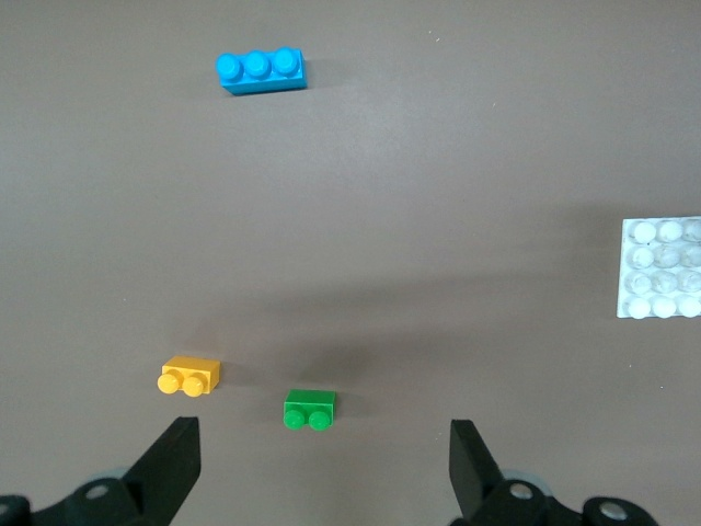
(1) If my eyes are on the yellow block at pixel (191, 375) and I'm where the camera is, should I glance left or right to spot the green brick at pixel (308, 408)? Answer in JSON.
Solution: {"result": "right"}
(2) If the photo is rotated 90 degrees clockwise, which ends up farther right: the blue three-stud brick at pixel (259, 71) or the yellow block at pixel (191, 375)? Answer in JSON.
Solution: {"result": "the blue three-stud brick"}
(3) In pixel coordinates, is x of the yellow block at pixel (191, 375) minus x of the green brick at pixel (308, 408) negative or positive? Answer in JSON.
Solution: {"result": "negative"}
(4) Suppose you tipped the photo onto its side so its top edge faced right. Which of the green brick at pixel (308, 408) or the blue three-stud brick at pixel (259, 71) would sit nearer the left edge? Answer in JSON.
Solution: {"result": "the green brick"}
